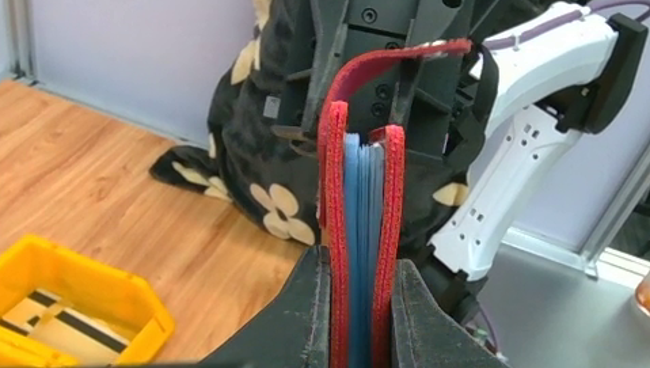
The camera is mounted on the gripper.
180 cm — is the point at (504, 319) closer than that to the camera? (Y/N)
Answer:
Y.
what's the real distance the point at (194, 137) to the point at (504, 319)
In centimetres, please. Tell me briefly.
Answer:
~60.0 cm
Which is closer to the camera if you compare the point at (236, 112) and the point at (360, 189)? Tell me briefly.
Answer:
The point at (360, 189), it seems.
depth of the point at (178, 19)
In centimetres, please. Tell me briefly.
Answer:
93.6 cm.
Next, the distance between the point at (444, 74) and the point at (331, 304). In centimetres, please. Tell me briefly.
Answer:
15.3 cm or so.
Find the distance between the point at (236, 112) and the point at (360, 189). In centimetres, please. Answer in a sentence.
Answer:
They're about 70.8 cm apart.
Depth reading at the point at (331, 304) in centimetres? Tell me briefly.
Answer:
Around 11.2 cm.
